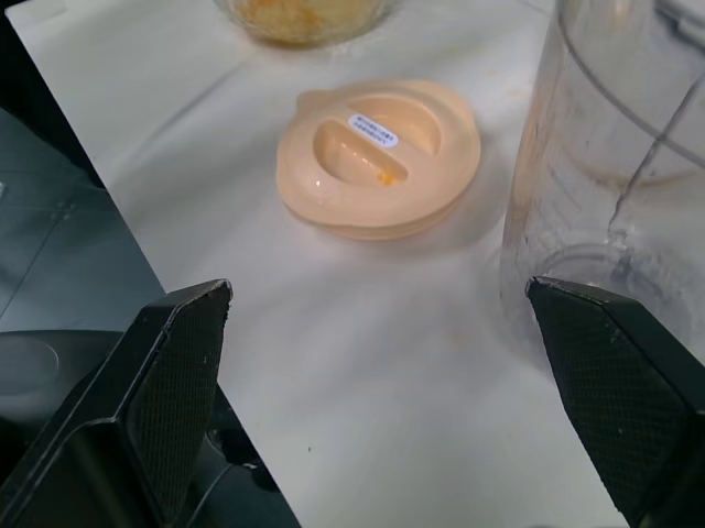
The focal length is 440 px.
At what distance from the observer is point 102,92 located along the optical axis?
0.38 metres

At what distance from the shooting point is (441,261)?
251mm

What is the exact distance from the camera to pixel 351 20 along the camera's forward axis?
375mm

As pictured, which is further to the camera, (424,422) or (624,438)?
(424,422)

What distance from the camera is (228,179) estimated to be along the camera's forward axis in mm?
301

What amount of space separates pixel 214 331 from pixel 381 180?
0.19 meters

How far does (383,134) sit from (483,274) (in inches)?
4.12

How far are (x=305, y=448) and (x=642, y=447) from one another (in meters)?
0.17

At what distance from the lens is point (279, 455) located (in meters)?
0.21

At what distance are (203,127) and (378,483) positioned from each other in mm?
277

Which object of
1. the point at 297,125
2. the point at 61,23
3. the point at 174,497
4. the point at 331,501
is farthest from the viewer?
the point at 61,23

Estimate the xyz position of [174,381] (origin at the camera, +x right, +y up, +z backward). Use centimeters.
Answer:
(-2.7, -1.9, -6.8)

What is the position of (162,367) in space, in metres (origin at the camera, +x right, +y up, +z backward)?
(-0.028, -0.016, -0.065)

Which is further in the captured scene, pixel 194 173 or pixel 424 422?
pixel 194 173

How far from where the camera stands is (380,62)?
1.167ft

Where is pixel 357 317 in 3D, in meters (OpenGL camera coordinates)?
(0.006, -0.030, -0.239)

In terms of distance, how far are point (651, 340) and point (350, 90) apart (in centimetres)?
27.4

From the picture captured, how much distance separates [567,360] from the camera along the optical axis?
8.5 centimetres

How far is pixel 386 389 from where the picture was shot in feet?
0.71

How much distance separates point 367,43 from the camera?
1.220ft

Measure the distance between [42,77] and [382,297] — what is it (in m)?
0.39

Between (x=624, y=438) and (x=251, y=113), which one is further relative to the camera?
(x=251, y=113)

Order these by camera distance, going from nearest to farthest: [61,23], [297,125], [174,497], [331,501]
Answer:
[174,497] → [331,501] → [297,125] → [61,23]
